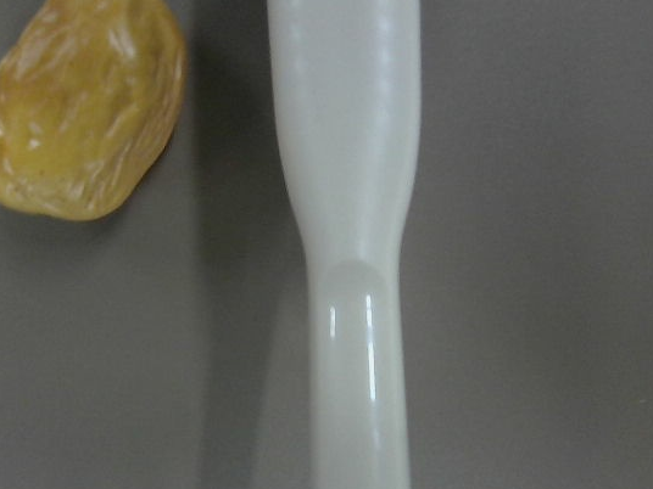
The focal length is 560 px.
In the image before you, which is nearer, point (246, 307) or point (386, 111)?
point (386, 111)

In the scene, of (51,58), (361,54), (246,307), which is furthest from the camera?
(246,307)

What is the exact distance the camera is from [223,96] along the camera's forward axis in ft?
0.78

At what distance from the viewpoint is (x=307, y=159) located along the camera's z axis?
0.13 meters

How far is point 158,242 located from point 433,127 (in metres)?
0.13

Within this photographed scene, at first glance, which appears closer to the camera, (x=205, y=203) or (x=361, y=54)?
(x=361, y=54)

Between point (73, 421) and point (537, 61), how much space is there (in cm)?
26.4

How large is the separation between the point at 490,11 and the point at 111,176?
16.7cm

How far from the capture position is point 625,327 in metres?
0.27

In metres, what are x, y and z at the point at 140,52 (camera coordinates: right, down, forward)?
(-0.064, -0.066, 0.195)

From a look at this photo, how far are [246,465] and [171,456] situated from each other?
0.04 meters

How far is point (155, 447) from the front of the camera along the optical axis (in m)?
0.26

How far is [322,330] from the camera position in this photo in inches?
5.13

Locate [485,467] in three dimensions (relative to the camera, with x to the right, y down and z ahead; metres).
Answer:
(0.078, 0.109, 0.274)

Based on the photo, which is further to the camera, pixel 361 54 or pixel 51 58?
pixel 51 58

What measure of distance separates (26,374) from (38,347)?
0.01 m

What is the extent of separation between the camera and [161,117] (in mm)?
212

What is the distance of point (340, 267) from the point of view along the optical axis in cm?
13.0

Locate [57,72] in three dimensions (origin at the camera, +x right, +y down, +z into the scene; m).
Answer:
(-0.090, -0.058, 0.188)

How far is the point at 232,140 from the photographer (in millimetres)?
242

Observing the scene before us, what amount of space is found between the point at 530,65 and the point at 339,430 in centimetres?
18.6

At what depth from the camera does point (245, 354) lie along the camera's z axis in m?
0.26

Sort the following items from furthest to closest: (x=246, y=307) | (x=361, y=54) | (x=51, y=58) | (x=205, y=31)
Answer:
1. (x=246, y=307)
2. (x=205, y=31)
3. (x=51, y=58)
4. (x=361, y=54)
